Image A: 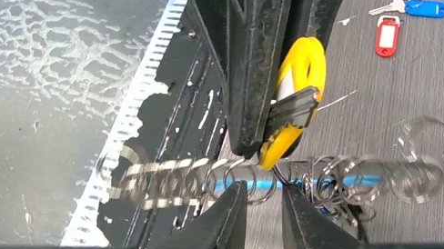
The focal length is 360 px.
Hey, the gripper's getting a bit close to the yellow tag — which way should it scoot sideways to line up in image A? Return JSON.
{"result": "right"}
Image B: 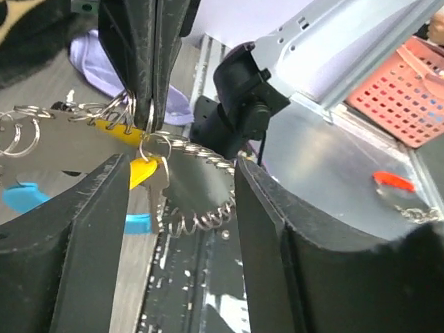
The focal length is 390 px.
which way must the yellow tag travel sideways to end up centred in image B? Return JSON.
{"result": "right"}
